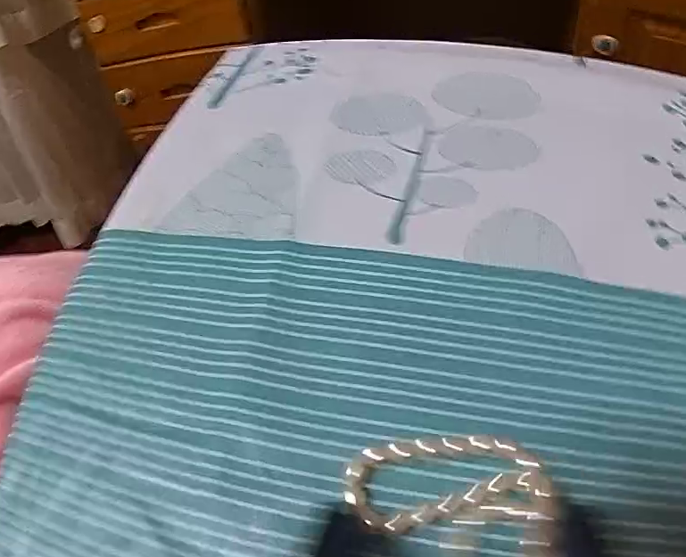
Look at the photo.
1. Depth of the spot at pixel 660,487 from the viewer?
about 11.2 cm
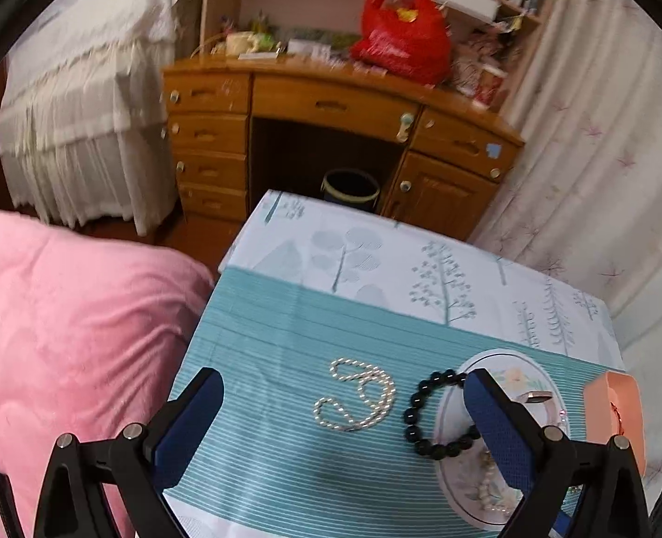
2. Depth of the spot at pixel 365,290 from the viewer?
about 29.9 cm
